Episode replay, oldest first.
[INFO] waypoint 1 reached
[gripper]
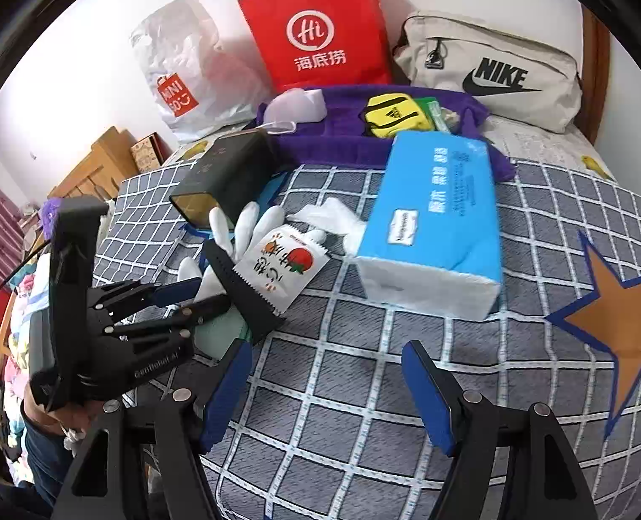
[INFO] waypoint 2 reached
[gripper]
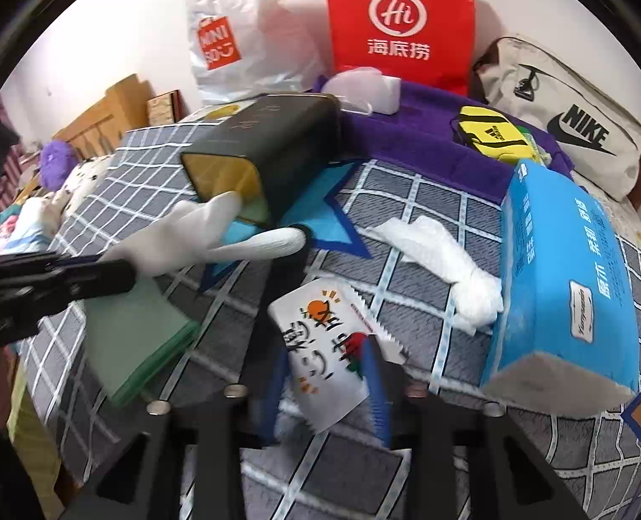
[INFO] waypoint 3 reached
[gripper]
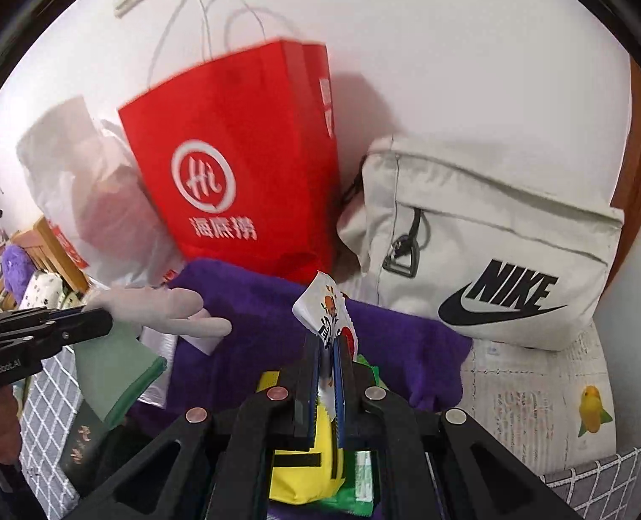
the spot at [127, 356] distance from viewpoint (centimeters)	13.6
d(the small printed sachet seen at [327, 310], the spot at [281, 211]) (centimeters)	14.9
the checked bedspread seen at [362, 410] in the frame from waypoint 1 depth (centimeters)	14.5
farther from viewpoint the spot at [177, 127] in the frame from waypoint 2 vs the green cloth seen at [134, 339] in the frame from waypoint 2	spot at [177, 127] in the frame from waypoint 2
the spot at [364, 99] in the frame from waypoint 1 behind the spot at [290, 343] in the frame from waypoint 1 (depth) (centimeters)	20.4
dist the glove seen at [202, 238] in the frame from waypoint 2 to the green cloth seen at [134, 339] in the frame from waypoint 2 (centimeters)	7.1
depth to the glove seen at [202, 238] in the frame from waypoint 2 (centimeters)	12.9
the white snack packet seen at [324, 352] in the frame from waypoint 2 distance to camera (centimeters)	11.4
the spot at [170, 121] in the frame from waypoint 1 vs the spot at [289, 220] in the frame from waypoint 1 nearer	spot at [289, 220] in the frame from waypoint 1
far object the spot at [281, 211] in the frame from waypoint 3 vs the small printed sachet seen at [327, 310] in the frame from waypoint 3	spot at [281, 211] in the frame from waypoint 3
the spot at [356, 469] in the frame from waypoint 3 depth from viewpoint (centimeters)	14.2
